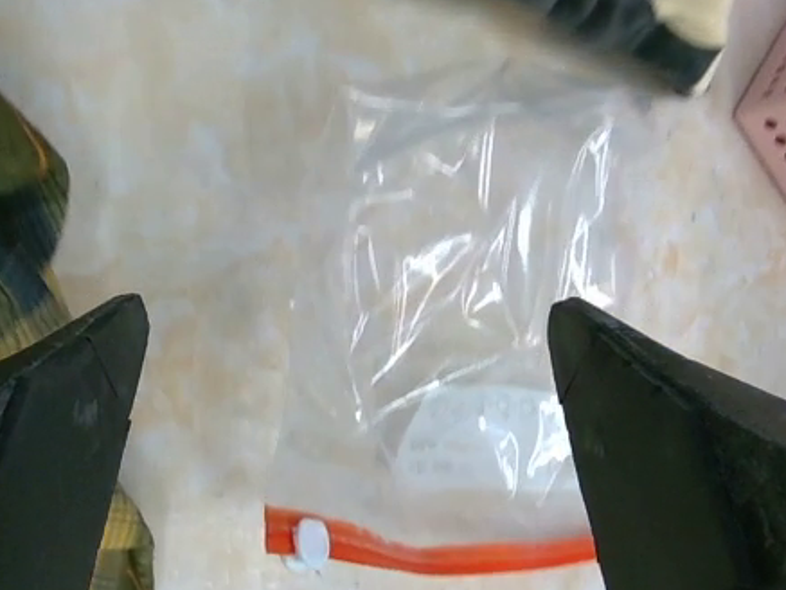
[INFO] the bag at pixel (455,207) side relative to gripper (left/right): right
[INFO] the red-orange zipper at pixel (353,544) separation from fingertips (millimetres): 121
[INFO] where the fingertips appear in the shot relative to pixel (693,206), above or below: below
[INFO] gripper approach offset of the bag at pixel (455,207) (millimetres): 162
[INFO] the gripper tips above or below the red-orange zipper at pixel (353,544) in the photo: above
